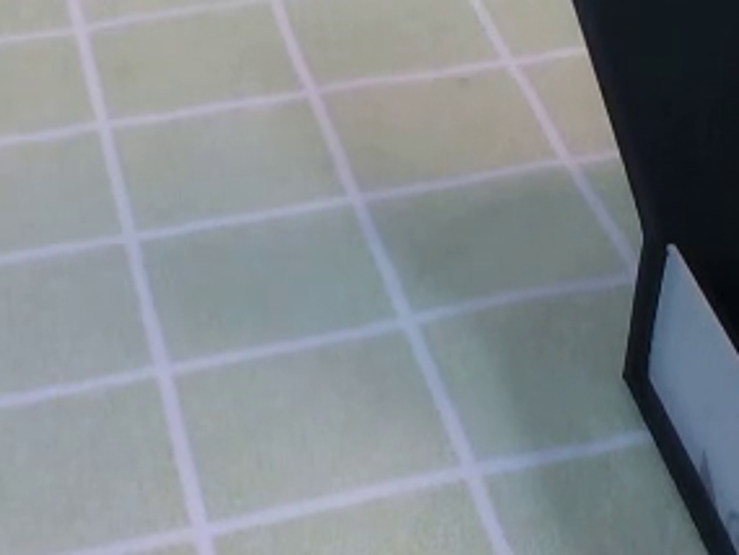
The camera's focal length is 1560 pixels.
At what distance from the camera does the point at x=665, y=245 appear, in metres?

0.26 metres.

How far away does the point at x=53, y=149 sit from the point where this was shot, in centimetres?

Roughly 35 centimetres from the viewpoint.

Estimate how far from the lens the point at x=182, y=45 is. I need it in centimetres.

Around 38 centimetres.

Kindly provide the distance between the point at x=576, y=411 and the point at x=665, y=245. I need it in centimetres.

Close to 5 centimetres.

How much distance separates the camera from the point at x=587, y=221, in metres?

The depth is 0.33 metres.

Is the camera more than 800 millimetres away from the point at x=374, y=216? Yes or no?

No.

